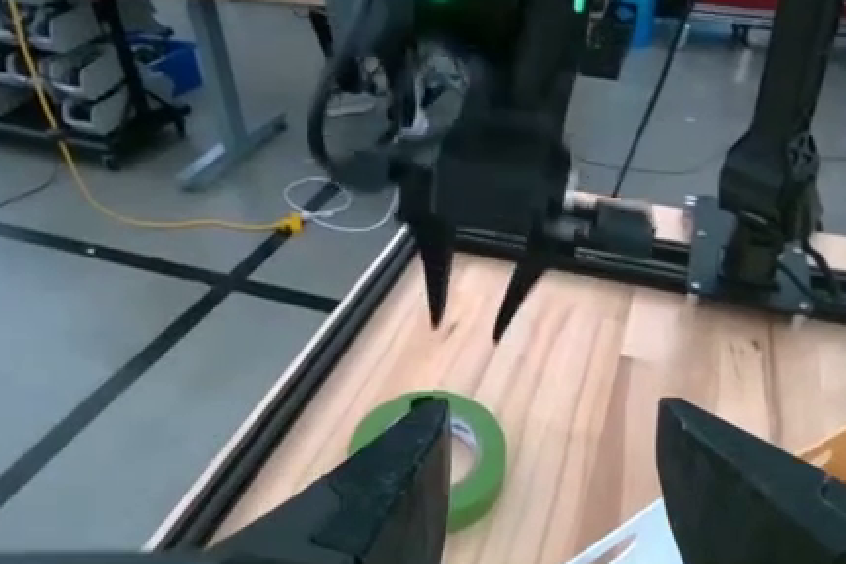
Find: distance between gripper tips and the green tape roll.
39.8 cm
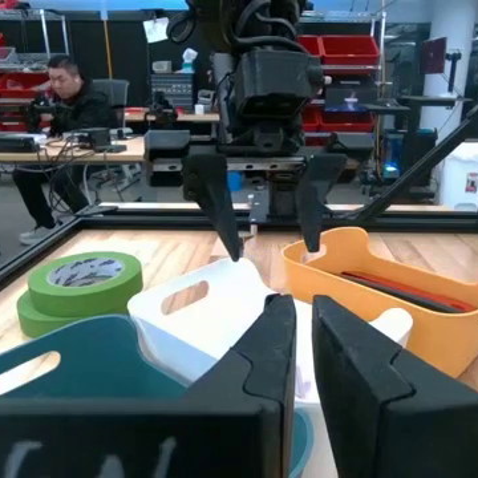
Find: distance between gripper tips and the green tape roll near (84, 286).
39.5 cm
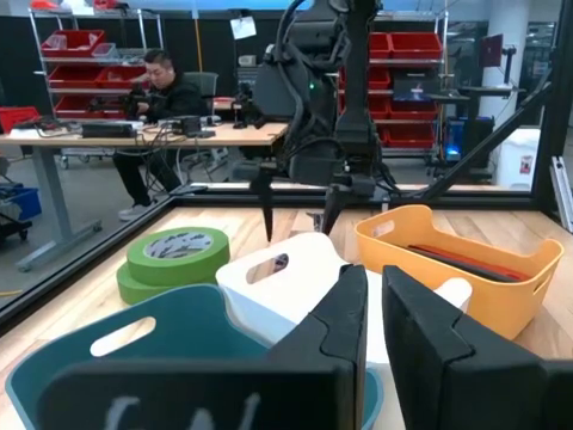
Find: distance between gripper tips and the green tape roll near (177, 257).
39.8 cm
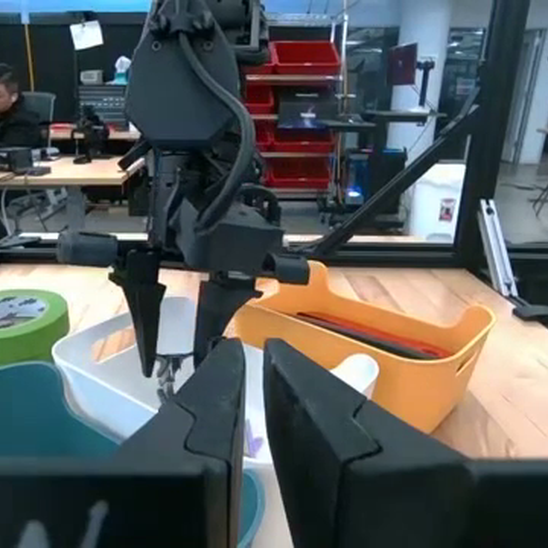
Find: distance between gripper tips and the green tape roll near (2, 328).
39.5 cm
